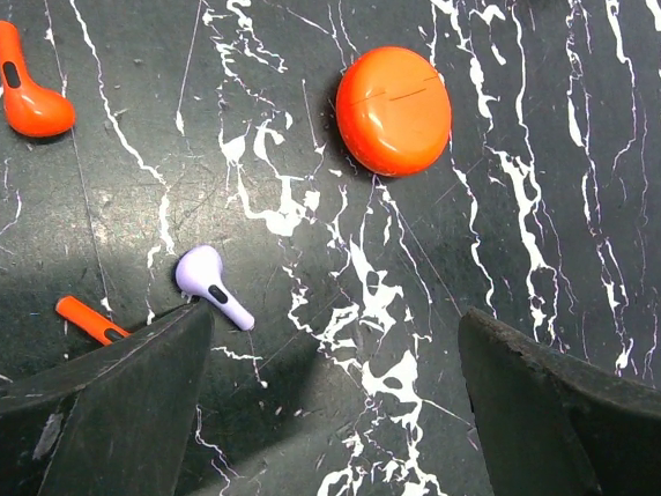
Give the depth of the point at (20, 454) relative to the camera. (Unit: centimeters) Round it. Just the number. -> 6
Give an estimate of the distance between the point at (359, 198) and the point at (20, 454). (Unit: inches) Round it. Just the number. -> 6
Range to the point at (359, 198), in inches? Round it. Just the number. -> 7
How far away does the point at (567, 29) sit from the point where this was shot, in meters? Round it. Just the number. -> 0.25
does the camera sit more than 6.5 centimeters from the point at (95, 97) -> Yes
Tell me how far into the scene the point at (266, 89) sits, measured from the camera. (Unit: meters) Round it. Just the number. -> 0.17
